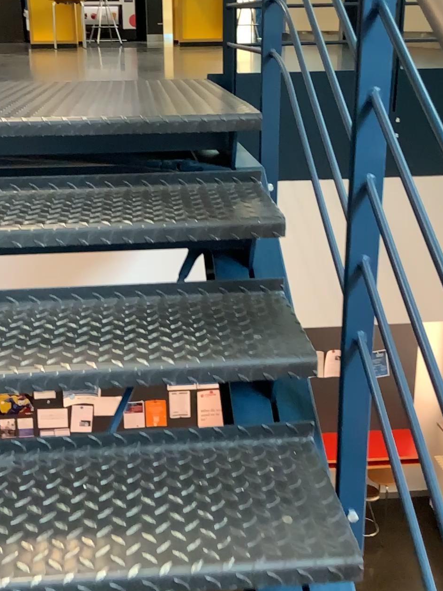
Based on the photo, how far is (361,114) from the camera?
1.16m

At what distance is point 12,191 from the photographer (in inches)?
67.0

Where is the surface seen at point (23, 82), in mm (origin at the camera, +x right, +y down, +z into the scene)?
(-690, -742, 2561)

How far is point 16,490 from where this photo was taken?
121 centimetres

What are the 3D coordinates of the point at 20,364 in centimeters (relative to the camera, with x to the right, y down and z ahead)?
(-34, 12, 128)

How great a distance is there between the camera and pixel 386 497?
4.06ft

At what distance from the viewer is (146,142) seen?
5.72 feet

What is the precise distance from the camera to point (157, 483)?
1.24 metres

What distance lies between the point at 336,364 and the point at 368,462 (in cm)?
18

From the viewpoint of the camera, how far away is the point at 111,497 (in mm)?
1203

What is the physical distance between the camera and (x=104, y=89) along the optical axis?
2.28 metres

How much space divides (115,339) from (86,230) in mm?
272

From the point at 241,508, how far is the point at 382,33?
0.75 metres

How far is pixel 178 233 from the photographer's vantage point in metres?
1.51

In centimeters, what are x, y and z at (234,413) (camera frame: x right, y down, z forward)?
(2, 21, 137)

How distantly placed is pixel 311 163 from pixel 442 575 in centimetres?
86

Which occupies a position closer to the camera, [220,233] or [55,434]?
[55,434]

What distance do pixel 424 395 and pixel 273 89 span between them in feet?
3.32

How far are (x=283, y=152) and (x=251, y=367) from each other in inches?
23.7
